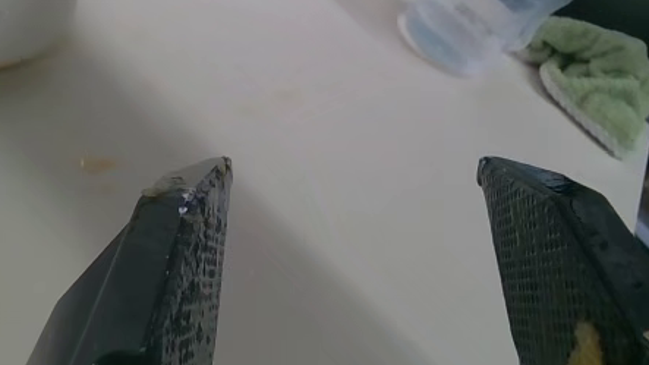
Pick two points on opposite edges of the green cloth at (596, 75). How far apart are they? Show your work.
Actual size ~ 8.7 cm
Edge pixels: (566, 110), (632, 37)
Apparent size = sqrt((632 - 566)**2 + (110 - 37)**2) = 98 px
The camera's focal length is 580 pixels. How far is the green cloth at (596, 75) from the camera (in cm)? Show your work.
Depth = focal length * actual size / apparent size = 580 * 8.7 / 98 = 51.5 cm
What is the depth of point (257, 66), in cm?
32.7
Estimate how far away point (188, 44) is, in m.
0.308
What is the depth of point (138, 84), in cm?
26.7
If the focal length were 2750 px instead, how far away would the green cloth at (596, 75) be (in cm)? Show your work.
Depth = focal length * actual size / apparent size = 2750 * 8.7 / 98 = 244.1 cm
